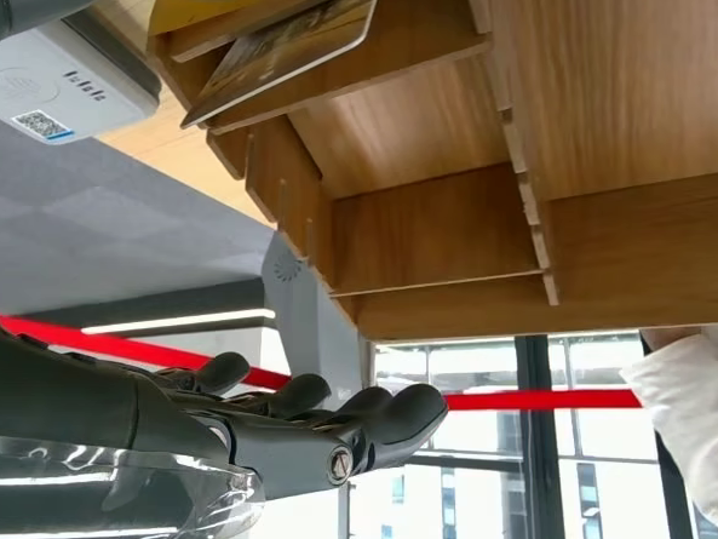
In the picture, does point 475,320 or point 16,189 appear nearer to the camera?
point 475,320

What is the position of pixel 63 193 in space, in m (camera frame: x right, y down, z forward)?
(-1.299, -0.336, 2.155)

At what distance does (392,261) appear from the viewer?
0.808ft

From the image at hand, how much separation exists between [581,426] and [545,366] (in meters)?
0.480

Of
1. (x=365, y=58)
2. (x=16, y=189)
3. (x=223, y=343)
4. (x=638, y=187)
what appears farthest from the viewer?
(x=223, y=343)

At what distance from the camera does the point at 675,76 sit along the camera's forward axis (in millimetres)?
196

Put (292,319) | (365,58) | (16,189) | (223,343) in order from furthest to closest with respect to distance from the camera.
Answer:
1. (223,343)
2. (16,189)
3. (292,319)
4. (365,58)

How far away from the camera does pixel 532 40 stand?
192 mm

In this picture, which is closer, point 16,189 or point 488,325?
point 488,325

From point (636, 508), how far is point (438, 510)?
120.2 cm

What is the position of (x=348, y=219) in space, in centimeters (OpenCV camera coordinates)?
(-0.6, -2.5, 26.4)

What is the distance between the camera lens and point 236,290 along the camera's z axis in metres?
3.399

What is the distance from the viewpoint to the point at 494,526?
3.507 meters

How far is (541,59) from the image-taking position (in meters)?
0.197

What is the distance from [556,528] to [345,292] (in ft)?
11.403

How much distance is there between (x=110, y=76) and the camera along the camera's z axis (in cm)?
23.5

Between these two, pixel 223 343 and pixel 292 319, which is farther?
pixel 223 343

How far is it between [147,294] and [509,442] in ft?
9.166

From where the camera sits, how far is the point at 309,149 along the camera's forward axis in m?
0.246

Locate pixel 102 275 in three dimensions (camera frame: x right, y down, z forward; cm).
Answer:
(-176.3, 4.1, 340.0)

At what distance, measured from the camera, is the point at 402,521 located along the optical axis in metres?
3.797

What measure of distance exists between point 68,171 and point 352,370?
4.750ft

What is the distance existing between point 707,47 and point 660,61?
0.013 metres
